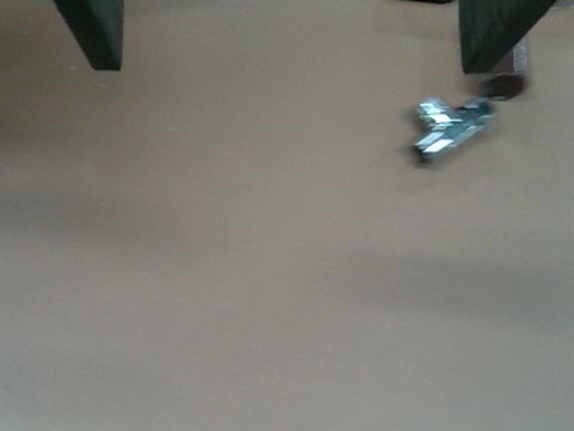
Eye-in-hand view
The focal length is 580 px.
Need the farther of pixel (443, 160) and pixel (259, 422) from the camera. pixel (443, 160)
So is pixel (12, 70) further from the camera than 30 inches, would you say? no
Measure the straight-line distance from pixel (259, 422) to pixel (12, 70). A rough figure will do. 11 inches
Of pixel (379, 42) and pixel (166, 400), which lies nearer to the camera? pixel (166, 400)
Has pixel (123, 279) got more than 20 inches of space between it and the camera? no
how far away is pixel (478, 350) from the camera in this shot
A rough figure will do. 14 inches
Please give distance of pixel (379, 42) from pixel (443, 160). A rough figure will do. 4 inches
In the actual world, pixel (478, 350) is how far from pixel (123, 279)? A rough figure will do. 9 inches
